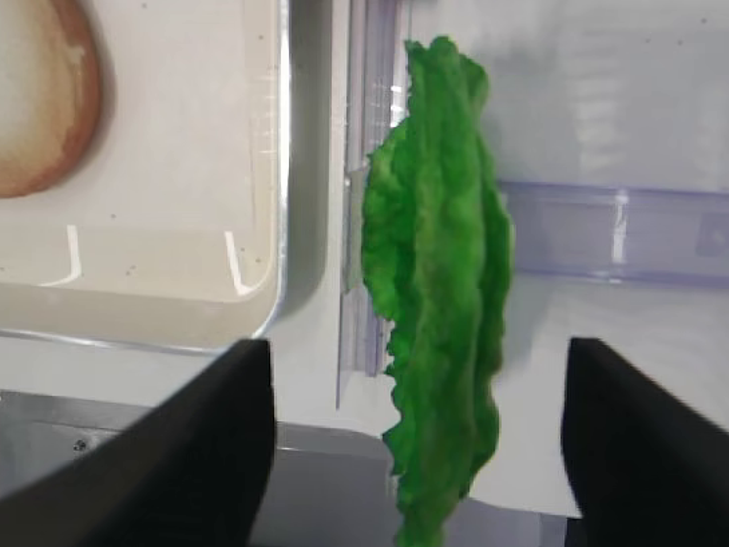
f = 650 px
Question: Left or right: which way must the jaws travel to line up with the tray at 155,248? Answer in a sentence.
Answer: Aligning the TCP with the tray at 155,248 requires a shift to the left.

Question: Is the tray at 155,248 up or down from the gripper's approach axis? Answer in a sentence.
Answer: To aim directly at the tray at 155,248, the end effector must shift, in its own frame, down.

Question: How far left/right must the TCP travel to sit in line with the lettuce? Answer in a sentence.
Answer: The lateral shift required before the jaws line up with the lettuce is 0.4cm to the right.

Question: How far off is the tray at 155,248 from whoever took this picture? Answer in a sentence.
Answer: Measured from the camera, the tray at 155,248 is 24.7cm away.

